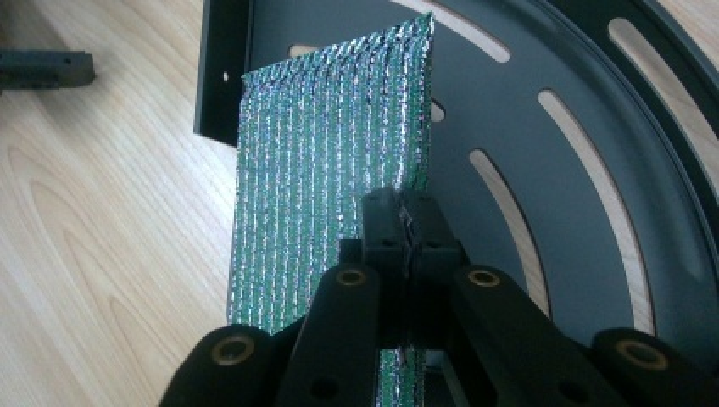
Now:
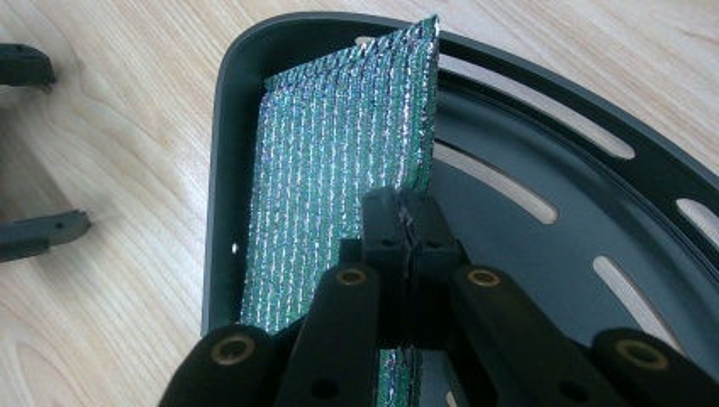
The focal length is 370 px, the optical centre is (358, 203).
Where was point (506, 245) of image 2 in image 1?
[465, 82]
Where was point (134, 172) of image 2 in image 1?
[136, 27]
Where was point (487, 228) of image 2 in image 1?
[450, 68]
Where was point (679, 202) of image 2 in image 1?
[610, 28]
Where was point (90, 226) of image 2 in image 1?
[95, 77]
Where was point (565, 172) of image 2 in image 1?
[521, 17]
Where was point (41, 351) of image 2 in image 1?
[52, 188]
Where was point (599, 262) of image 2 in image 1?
[543, 94]
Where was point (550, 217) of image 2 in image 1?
[504, 57]
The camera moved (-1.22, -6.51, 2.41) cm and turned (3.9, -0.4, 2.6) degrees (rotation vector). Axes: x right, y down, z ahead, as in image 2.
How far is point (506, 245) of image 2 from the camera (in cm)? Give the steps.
Same point in image 1: (465, 82)
Lens distortion: small
With the camera's turn undone = (465, 82) rotated by (-3.9, 0.4, -2.6) degrees = (461, 104)
Parallax in y = 104 - 245 = -141 px
Pixels from centre = 104 - 203 = -99 px
Depth = (focal length * move down - pixels from centre * move ahead) / parallax = (370 * (-6.51) - (-99) * 2.41) / (-141) = (-2408.7 - (-238.59)) / (-141) = -2170.11 / (-141) = 15.4 cm
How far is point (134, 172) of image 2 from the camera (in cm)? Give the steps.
Same point in image 1: (136, 27)
Lens distortion: small
With the camera's turn undone = (136, 27) rotated by (-3.9, 0.4, -2.6) degrees = (139, 67)
Parallax in y = 67 - 172 = -105 px
Pixels from centre = 67 - 203 = -136 px
Depth = (focal length * move down - pixels from centre * move ahead) / parallax = (370 * (-6.51) - (-136) * 2.41) / (-105) = (-2408.7 - (-327.76)) / (-105) = -2080.94 / (-105) = 19.8 cm
